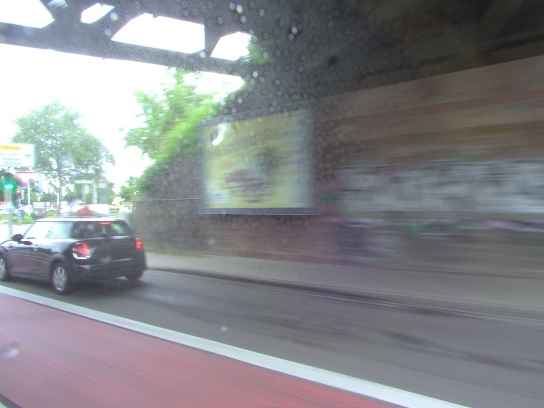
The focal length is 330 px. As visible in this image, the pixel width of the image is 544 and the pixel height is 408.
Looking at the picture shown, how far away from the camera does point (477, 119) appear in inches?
270

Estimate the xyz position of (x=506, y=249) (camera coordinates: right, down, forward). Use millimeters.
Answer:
(4621, 859, 6537)

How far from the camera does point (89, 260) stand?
5.97 meters

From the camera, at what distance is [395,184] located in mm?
7696

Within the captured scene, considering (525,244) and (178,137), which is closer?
(525,244)

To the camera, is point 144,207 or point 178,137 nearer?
point 178,137

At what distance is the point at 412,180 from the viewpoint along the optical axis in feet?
24.7

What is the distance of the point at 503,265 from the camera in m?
6.56

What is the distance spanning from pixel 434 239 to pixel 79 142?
39868 millimetres

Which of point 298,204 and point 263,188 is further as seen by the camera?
point 263,188

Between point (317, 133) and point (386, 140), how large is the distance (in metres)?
1.79

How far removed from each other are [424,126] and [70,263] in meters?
7.75

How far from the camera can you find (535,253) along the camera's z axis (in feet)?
20.6

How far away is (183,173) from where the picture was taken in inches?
447

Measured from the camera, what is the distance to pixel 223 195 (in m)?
10.1

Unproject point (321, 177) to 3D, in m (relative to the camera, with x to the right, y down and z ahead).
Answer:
(1.28, -0.65, 8.69)

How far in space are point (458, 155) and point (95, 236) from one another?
741 centimetres

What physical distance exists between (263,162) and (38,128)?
38487 millimetres

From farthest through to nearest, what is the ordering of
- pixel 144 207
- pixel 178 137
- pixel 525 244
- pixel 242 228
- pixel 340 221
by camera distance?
pixel 144 207
pixel 178 137
pixel 242 228
pixel 340 221
pixel 525 244

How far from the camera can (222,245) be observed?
10343 millimetres

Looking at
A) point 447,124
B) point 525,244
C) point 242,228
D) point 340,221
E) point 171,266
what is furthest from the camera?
point 242,228

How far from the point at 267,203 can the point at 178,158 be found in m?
4.07

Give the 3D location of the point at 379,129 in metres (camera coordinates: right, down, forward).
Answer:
(2.55, -1.68, 7.90)
